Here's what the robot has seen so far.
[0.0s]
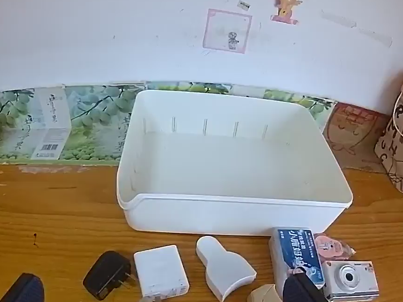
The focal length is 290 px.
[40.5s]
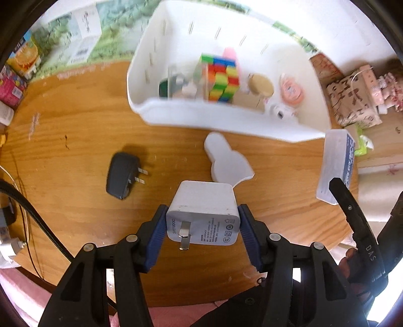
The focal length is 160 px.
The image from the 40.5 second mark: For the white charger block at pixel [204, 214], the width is 4.8 cm.
